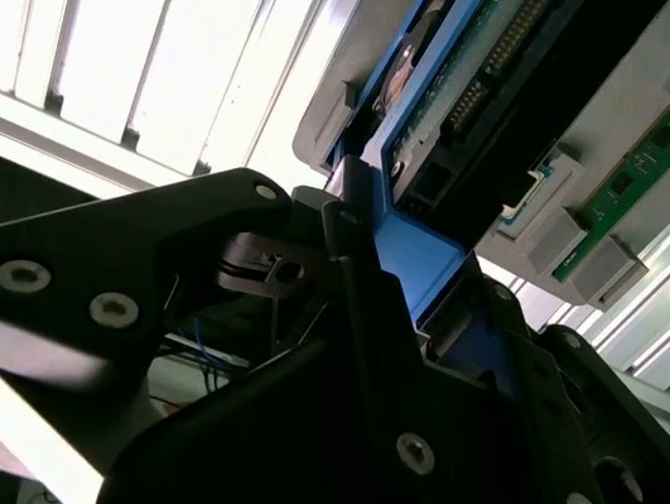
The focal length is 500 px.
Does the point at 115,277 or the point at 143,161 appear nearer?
the point at 115,277

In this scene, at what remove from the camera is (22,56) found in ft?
0.809

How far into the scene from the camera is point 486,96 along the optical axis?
10.0 centimetres

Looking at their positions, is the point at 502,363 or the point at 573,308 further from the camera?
the point at 573,308

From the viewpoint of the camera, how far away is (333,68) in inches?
9.40

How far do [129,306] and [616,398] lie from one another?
3.70 inches

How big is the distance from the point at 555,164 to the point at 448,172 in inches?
6.64

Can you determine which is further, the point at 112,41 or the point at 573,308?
the point at 573,308

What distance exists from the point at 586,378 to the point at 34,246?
10.6cm

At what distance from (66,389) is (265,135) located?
0.697 ft

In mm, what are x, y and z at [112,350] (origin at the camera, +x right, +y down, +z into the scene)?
(-28, 12, 63)

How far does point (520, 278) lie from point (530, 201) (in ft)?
0.189

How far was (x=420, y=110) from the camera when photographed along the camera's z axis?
132mm

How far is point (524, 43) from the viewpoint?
9.4 cm

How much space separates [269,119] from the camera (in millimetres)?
258

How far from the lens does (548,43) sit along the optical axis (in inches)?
3.54

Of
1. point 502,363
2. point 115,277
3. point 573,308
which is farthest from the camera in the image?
point 573,308

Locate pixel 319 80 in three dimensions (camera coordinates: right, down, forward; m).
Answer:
(-0.007, -0.085, 0.246)

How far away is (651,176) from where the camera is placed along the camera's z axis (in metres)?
0.235

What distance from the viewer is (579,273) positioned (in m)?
0.287

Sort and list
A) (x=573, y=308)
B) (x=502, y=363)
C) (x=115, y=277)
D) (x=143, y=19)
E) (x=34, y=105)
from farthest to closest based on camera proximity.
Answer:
(x=573, y=308)
(x=34, y=105)
(x=143, y=19)
(x=502, y=363)
(x=115, y=277)

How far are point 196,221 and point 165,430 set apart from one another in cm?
3.9

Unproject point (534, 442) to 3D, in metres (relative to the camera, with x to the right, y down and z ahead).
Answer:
(0.030, 0.028, 0.073)
